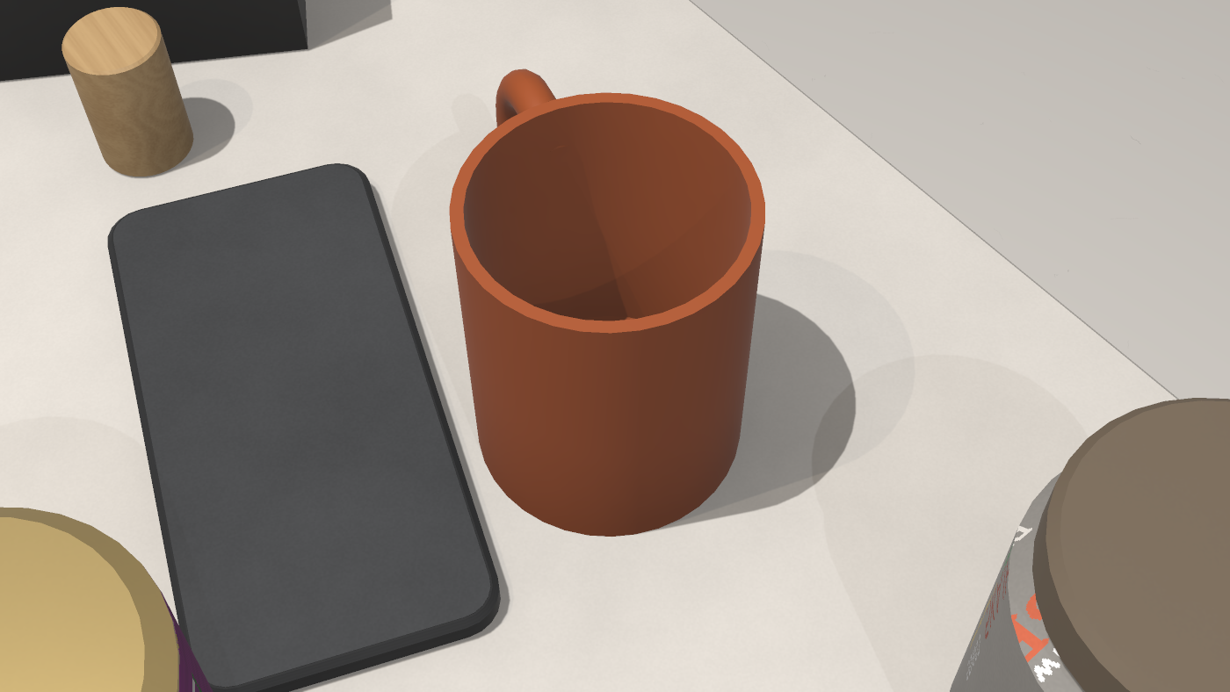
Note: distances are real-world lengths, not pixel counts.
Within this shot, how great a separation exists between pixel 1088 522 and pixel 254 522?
0.198 m

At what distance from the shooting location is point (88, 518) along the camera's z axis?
1.264 ft

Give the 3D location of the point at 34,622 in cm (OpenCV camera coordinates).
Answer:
(-8.7, 4.1, 23.5)

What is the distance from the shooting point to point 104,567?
24.1 cm

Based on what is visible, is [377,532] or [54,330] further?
[54,330]

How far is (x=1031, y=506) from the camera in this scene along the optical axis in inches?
11.67

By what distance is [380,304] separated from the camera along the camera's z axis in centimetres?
41.3

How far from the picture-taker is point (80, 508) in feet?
1.270

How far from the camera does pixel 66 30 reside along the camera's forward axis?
18.14 inches

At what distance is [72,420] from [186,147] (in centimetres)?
9.3

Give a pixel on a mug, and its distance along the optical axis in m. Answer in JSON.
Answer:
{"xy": [607, 252], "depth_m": 0.395}

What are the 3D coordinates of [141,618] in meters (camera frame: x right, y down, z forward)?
(-0.071, 0.041, 0.236)

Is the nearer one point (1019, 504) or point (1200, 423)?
point (1200, 423)

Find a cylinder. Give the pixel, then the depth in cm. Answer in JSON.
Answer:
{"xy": [128, 90], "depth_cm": 42.3}

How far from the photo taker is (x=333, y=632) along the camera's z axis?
1.176ft

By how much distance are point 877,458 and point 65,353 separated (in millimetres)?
214

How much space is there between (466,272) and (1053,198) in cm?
124.2

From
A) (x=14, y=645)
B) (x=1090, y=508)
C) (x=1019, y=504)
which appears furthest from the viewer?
(x=1019, y=504)

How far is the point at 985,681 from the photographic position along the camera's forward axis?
0.997 feet
